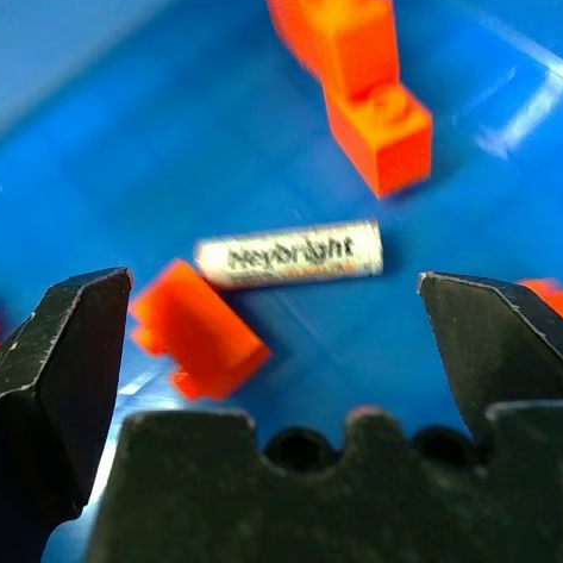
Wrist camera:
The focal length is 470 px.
x, y, z in cm of the battery relative to the camera (x right, y down, z forward)? Answer: (2.2, -0.7, 11.7)
